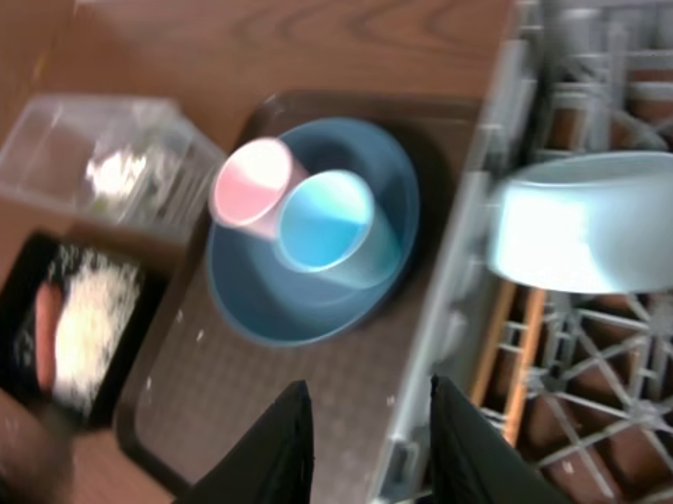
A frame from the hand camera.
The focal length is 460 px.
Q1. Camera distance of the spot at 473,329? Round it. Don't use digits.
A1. twenty-eight centimetres

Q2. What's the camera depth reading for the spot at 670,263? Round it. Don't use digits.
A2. twenty centimetres

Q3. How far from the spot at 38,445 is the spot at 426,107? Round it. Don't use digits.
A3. fifty-six centimetres

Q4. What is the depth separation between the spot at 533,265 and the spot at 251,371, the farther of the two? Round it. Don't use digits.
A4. nineteen centimetres

